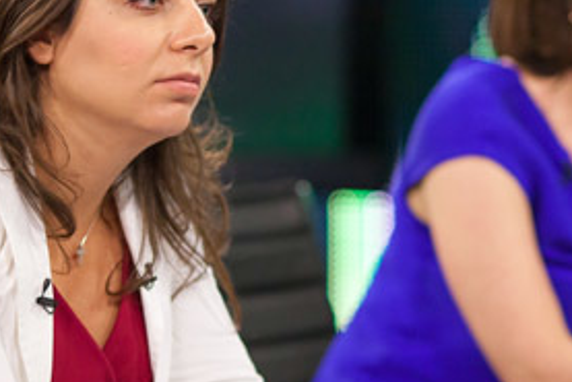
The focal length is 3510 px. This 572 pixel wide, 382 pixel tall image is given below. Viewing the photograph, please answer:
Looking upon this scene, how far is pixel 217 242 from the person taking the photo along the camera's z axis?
4.36 metres

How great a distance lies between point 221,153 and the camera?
4599 millimetres

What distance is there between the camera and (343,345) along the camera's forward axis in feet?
18.4

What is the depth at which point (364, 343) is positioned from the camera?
5.52m

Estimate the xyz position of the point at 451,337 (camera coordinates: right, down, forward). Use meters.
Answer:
(0.25, 0.22, 5.31)

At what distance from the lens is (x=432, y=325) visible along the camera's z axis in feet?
17.6

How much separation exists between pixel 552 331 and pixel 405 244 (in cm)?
59

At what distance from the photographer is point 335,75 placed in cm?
908

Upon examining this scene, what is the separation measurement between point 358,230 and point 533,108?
384cm

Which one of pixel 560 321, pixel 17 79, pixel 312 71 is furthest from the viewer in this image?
pixel 312 71

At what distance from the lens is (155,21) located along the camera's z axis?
380 centimetres

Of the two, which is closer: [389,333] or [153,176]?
[153,176]

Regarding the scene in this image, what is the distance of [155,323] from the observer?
4.05 metres

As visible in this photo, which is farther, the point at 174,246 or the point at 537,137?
the point at 537,137

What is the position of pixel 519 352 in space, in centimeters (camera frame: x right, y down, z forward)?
(33, 23, 497)

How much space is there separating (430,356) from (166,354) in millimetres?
1360

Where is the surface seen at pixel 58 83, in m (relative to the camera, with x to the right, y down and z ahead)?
(-0.25, -0.12, 3.86)

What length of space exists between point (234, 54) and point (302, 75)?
306 millimetres

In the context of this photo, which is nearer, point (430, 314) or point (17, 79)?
point (17, 79)

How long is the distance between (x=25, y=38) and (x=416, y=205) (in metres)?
1.71

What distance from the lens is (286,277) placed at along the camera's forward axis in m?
5.87

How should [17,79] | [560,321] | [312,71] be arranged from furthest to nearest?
[312,71], [560,321], [17,79]

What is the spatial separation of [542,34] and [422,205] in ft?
1.11
